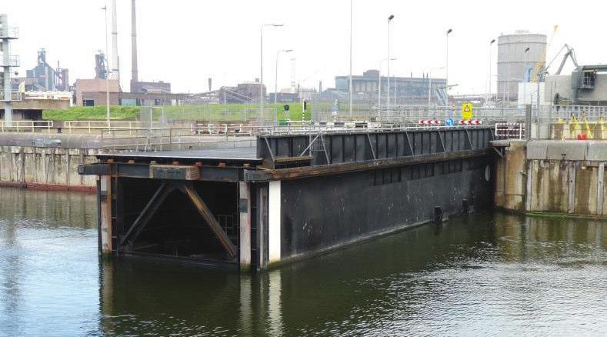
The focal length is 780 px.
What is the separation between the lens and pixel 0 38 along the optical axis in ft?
236

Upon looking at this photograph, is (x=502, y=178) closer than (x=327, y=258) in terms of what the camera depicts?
No

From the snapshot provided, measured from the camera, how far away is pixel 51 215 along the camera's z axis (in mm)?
43844

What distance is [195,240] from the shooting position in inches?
1331

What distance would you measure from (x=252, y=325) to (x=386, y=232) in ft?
48.4

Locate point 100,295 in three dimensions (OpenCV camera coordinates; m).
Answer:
(-6.62, 4.12, 25.53)

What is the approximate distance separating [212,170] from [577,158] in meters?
24.2

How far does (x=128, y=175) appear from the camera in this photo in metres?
29.7

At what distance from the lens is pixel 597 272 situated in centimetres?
2958

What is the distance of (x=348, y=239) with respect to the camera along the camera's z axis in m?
32.8

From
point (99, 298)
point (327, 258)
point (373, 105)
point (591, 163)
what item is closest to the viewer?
point (99, 298)

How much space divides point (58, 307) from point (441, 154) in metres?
23.1

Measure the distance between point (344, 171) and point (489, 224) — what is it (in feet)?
42.9

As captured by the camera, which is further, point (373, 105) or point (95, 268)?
point (373, 105)

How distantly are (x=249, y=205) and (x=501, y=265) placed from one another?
34.6 feet

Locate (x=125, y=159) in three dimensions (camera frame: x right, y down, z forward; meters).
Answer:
(-6.83, -0.34, 30.00)

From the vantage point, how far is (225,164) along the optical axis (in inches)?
1097

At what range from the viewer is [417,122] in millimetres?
52250

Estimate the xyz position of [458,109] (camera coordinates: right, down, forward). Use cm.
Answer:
(1312, -499, 6650)

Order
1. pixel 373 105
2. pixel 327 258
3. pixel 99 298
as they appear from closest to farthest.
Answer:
1. pixel 99 298
2. pixel 327 258
3. pixel 373 105

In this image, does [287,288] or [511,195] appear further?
[511,195]

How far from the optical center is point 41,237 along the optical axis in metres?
36.2

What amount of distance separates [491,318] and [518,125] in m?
30.2
